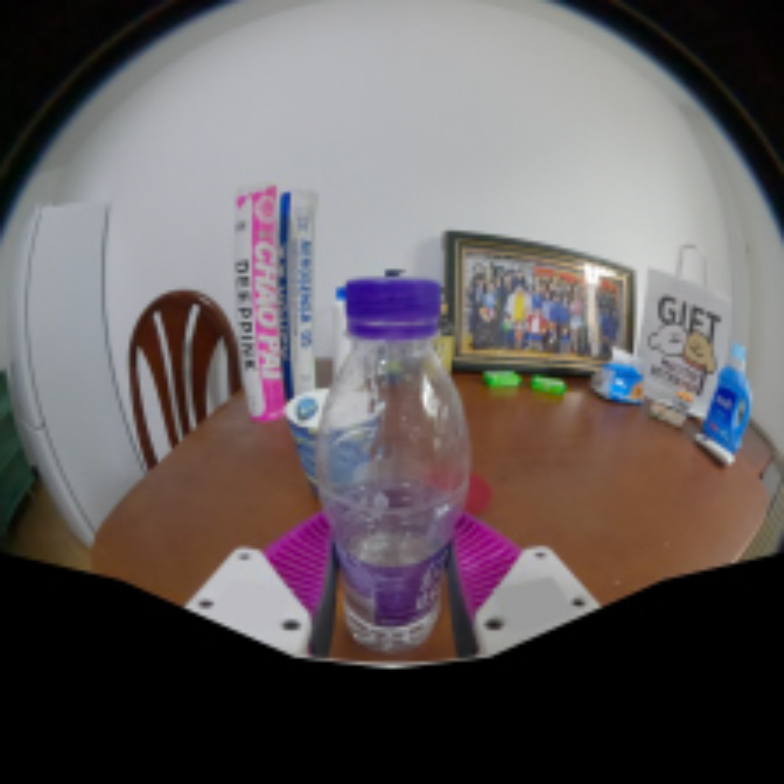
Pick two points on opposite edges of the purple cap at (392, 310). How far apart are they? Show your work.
Real size ≈ 1.7 cm
Opposite edges: (392, 278), (392, 337)
Size in the image = 337 - 278 = 59 px
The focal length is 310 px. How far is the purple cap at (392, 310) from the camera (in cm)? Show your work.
Distance = focal length * real size / size in the image = 310 * 1.7 / 59 = 8.9 cm
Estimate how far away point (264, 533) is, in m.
0.261
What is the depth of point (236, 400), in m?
0.549
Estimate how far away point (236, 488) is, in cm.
31.9
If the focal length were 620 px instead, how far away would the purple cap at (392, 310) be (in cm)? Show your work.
Distance = focal length * real size / size in the image = 620 * 1.7 / 59 = 17.9 cm
